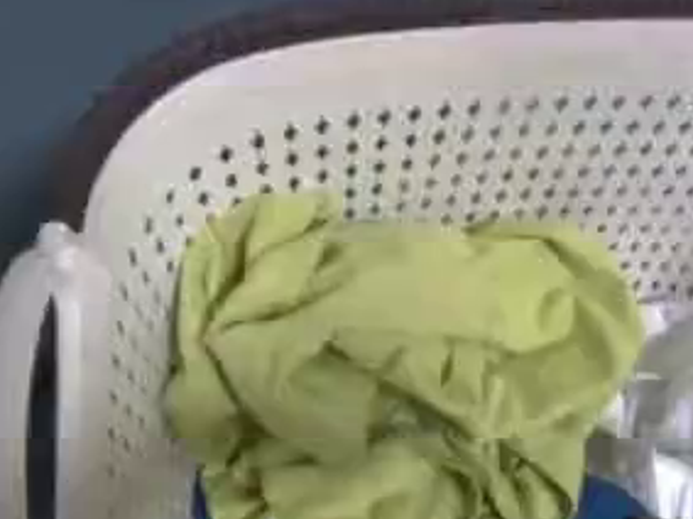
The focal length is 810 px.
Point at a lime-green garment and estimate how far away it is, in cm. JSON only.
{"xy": [407, 353], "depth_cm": 31.3}
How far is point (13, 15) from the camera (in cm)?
50.7
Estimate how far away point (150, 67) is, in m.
0.25
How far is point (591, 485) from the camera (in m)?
0.37
